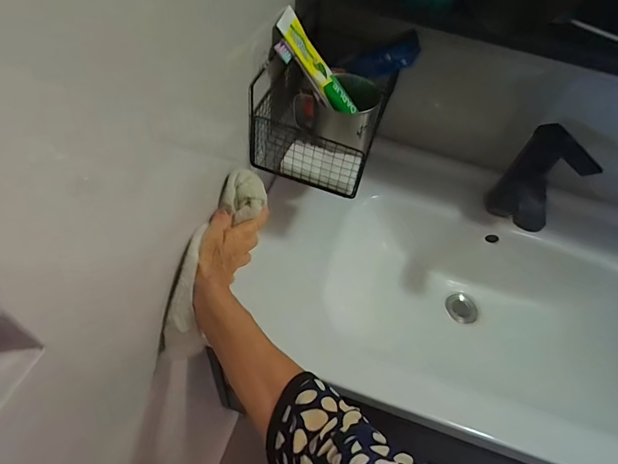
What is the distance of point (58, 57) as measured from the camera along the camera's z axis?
0.593m

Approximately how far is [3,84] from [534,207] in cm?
78.5

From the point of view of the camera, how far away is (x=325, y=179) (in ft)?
1.737

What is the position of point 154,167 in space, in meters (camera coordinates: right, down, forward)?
(-0.262, -0.110, 0.674)

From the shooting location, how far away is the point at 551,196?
0.706m

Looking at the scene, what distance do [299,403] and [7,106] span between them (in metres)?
0.594

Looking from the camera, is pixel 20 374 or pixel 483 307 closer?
pixel 20 374

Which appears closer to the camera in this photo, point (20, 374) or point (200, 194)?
point (20, 374)

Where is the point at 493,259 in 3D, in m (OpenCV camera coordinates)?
(0.340, 0.050, 0.732)

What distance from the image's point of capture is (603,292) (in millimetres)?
677

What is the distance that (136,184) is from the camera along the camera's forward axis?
685 millimetres

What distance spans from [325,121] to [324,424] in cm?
37.9

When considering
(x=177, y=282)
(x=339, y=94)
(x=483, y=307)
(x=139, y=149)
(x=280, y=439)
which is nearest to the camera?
(x=280, y=439)

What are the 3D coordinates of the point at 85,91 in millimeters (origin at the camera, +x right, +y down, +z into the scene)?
(-350, -220, 620)

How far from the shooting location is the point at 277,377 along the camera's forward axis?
358mm

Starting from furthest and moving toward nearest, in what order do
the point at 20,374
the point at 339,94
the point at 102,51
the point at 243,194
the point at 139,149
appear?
the point at 139,149, the point at 102,51, the point at 339,94, the point at 243,194, the point at 20,374

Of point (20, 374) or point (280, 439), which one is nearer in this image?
point (20, 374)

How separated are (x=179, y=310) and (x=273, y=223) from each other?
28.3 cm

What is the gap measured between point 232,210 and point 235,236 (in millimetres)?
40

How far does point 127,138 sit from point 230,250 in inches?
13.67

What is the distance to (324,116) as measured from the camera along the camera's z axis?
1.779ft

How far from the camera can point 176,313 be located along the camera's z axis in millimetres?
420

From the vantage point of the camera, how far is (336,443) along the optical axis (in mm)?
312
